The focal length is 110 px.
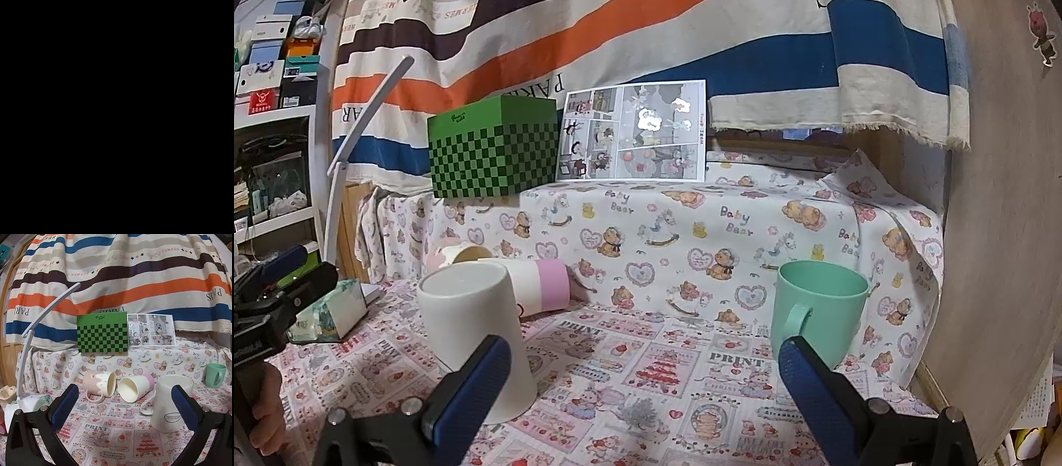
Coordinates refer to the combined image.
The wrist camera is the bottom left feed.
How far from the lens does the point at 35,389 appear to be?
1.422 ft

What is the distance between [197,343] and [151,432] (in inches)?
18.90

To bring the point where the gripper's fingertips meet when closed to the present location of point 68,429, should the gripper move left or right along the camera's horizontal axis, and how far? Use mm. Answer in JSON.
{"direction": "left", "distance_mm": 120}

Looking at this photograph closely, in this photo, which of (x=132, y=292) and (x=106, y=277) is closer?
(x=106, y=277)

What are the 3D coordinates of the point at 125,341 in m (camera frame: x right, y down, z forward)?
(0.030, -0.029, 0.354)

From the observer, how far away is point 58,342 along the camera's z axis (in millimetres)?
433

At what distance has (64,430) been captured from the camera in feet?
0.57

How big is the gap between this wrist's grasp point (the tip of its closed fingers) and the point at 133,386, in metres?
0.22

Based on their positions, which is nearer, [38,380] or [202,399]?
[202,399]

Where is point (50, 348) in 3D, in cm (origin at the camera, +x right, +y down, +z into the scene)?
(-27.8, -0.8, 40.9)

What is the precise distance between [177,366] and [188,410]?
0.36 metres

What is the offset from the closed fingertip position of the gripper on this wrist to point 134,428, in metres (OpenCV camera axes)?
(0.027, 0.133, 0.064)

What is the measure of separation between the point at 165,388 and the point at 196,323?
390mm

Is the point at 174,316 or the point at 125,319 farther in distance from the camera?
the point at 174,316

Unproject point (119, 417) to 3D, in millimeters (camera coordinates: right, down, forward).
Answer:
(5, 166, 235)

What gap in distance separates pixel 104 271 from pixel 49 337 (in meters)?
0.35

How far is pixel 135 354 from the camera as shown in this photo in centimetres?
37.9

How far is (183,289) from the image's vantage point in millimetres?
368

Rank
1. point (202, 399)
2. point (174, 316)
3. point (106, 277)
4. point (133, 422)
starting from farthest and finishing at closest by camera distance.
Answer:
1. point (174, 316)
2. point (106, 277)
3. point (202, 399)
4. point (133, 422)

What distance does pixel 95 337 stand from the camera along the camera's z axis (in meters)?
0.36

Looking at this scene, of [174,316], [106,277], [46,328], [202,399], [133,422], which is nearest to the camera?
[133,422]

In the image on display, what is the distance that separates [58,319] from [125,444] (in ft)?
1.55

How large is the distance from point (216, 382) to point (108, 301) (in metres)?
0.55

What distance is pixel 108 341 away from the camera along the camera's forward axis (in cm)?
36.0

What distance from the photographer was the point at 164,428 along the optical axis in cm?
16.4

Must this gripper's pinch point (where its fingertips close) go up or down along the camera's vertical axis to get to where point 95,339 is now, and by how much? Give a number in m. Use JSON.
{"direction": "up", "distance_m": 0.075}

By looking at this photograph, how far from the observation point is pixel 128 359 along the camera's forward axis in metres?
0.38
